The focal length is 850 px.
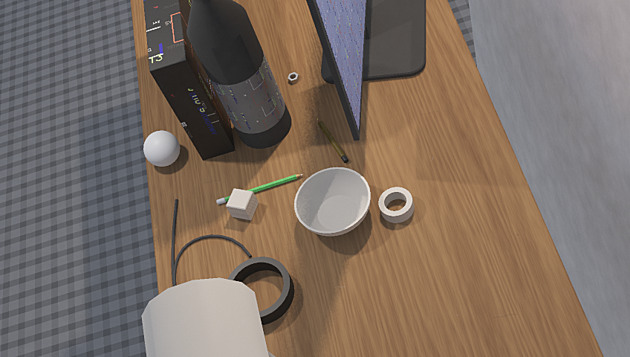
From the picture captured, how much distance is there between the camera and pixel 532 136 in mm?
1848

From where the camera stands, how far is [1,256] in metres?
2.378

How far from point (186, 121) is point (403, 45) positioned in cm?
37.0

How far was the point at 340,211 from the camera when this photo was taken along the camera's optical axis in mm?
1224

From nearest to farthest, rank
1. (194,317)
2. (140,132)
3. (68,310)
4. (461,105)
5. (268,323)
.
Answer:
(194,317), (268,323), (461,105), (68,310), (140,132)

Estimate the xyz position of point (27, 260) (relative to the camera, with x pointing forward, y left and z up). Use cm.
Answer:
(234.7, 79.5, -22.7)

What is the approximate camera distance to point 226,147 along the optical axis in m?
1.330

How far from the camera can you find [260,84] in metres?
1.228

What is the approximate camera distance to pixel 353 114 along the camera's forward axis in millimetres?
1150

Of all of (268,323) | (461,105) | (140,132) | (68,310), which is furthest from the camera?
(140,132)

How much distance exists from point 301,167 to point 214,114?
6.04 inches

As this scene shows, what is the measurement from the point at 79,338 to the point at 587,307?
1.239 meters

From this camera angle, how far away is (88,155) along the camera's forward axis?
2.514 m

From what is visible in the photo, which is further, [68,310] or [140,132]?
[140,132]

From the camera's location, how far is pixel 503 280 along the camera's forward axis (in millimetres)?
1108

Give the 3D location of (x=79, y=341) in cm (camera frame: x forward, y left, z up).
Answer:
(215.9, 59.9, -41.2)

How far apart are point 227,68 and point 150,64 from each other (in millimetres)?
108

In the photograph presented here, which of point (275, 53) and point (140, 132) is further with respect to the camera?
point (140, 132)

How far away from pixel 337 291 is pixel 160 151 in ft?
1.210

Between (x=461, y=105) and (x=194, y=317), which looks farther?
(x=461, y=105)

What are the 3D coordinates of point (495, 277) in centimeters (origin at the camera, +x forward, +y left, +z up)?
(111.2, -23.6, -13.0)

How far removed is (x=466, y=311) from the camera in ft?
3.596

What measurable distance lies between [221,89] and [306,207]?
0.209 metres
